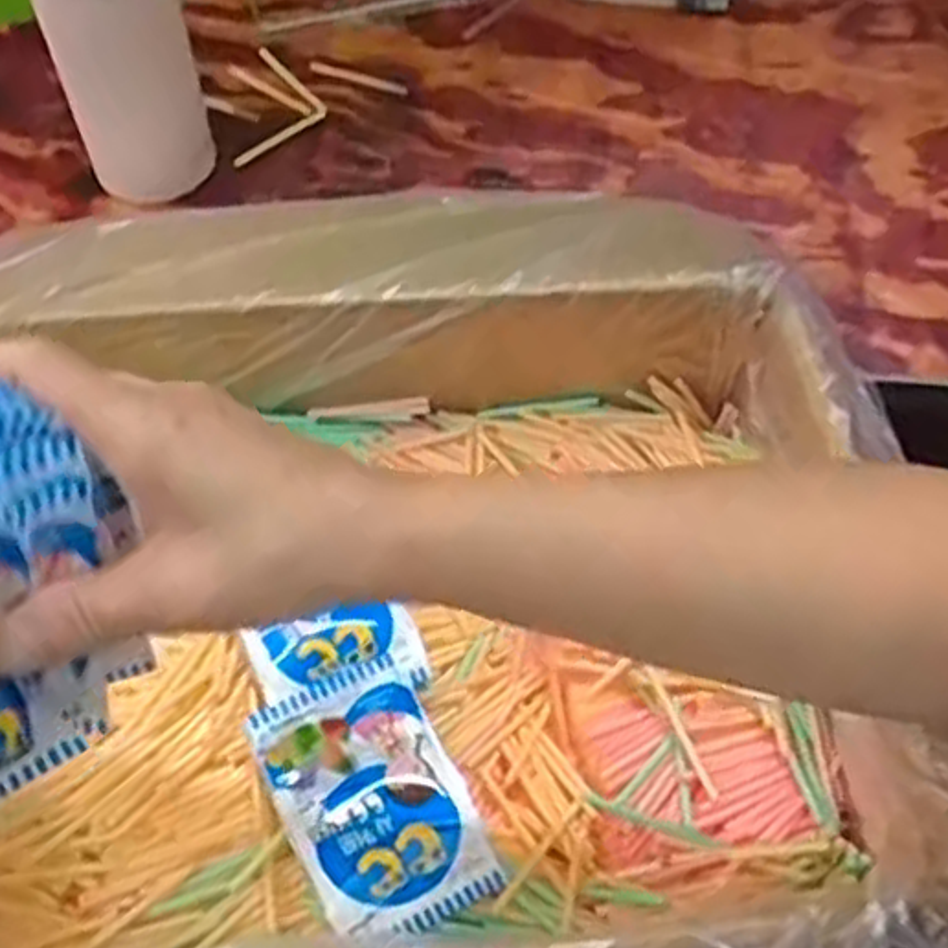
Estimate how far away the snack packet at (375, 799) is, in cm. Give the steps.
Endpoints: (317, 683), (430, 929)
Actual size ≈ 10.9 cm
Apparent size = √((430 − 317)² + (929 − 683)²) = 271 px
Focal length ≈ 1130 px
Distance from the camera = focal length × actual size / apparent size = 1130 × 10.9 / 271 = 45.5 cm
